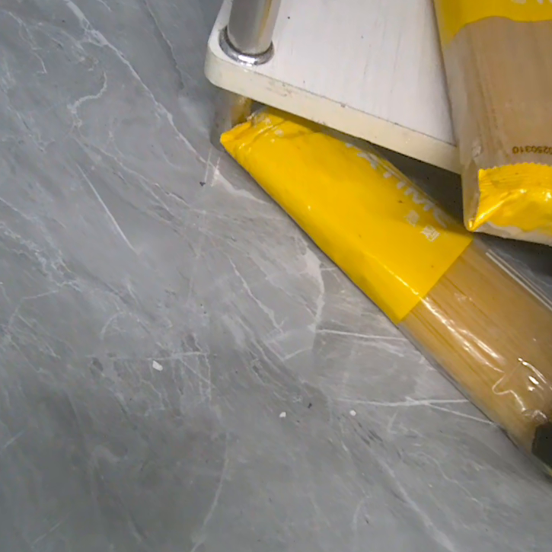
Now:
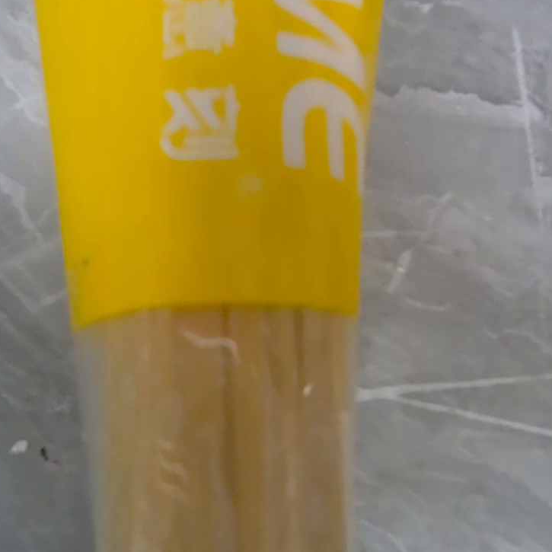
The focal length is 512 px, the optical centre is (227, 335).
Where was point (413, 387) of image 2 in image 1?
[435, 400]
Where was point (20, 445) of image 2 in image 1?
[284, 413]
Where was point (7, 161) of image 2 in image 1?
[266, 299]
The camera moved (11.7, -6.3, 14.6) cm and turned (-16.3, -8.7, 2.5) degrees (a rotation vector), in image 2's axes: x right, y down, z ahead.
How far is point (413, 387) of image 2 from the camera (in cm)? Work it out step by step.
In image 1: (435, 400)
Lens distortion: small
Without the rotation = (435, 400) rotated by (16.3, 8.7, -2.5) degrees = (534, 241)
Disparity in y = 241 - 387 = -146 px
Pixels from centre = 241 - 335 = -94 px
Depth = (focal length × move down - pixels from centre × move ahead) / disparity = (512 × (-6.3) - (-94) × 14.6) / (-146) = (-3225.6 - (-1372.4)) / (-146) = -1853.2 / (-146) = 12.7 cm
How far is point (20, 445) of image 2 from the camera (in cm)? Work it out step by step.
In image 1: (284, 413)
Lens distortion: small, but non-square pixels can throw off triangulation
Depth by eye ≈ 11.4 cm
